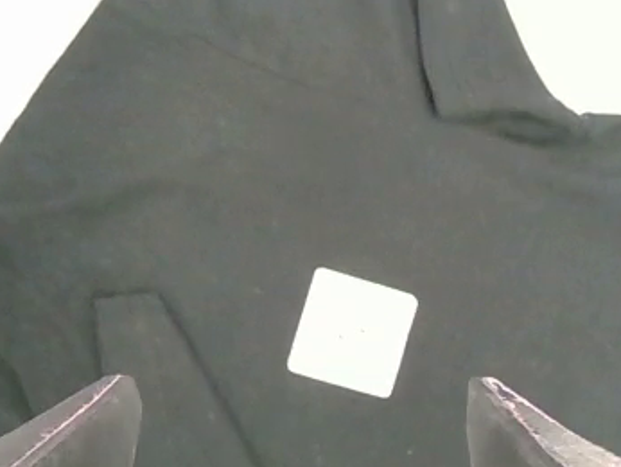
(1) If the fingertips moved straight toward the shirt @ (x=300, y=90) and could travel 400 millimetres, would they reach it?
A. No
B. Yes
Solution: B. Yes
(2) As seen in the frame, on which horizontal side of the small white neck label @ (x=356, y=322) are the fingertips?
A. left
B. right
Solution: A. left
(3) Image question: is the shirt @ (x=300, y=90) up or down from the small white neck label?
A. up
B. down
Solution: A. up
